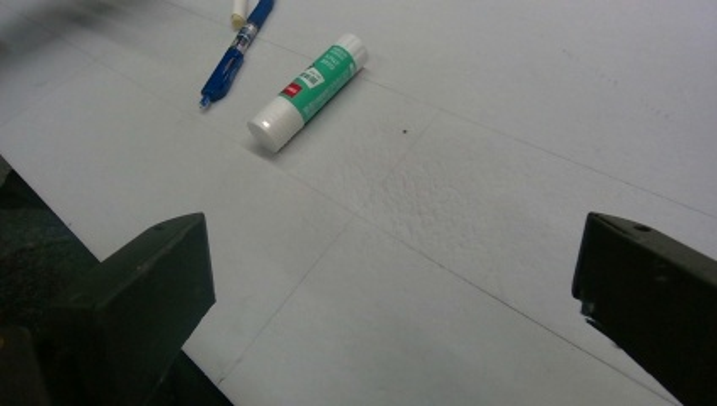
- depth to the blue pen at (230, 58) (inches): 11.2
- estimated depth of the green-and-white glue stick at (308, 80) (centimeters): 23.5
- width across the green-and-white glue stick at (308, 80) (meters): 0.024
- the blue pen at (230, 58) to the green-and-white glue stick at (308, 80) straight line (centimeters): 9.1
